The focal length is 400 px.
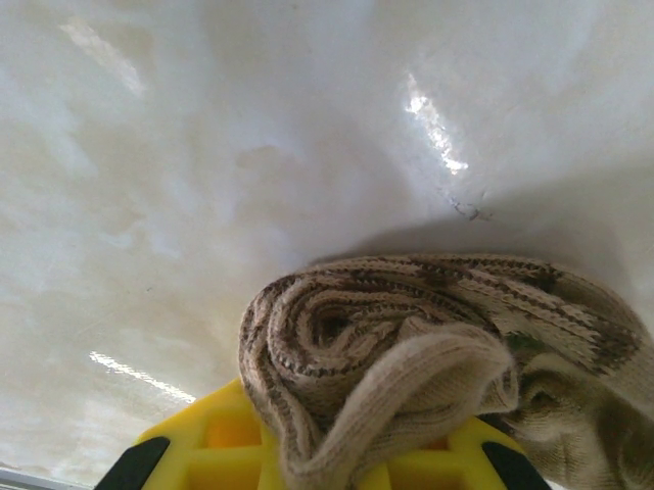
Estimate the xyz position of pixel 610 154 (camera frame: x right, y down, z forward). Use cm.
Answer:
(5.4, -1.7, 7.4)

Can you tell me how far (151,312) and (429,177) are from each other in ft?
0.23

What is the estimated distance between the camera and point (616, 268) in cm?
9.5

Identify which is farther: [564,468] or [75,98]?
[564,468]

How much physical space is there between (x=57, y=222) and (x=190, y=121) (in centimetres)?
3.4

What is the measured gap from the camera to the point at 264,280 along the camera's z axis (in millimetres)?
89

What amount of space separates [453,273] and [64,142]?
2.90 inches

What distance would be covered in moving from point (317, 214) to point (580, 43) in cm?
5.0

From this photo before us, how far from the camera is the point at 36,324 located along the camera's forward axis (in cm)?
9.3

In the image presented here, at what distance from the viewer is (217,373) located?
0.11 meters

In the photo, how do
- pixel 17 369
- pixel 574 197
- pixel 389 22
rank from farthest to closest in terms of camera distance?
pixel 17 369 > pixel 574 197 > pixel 389 22

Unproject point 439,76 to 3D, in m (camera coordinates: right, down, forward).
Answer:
(0.019, -0.027, 0.062)

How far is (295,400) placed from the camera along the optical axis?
0.226 feet

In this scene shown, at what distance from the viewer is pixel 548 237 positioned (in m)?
0.09

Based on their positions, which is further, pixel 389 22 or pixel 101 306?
pixel 101 306

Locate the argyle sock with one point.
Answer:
(409, 337)

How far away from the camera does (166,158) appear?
68 millimetres

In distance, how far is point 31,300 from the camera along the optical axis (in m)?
0.09
